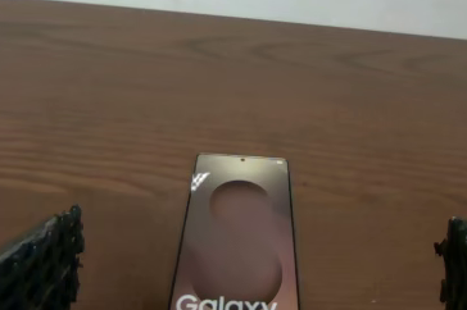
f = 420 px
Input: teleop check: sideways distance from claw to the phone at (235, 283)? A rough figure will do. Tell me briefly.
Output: Estimate: 21 mm left.
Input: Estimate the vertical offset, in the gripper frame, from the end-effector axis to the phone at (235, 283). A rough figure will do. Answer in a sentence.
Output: Shift 141 mm down to line up.
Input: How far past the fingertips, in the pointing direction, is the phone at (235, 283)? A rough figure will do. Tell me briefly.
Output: Approx. 104 mm.
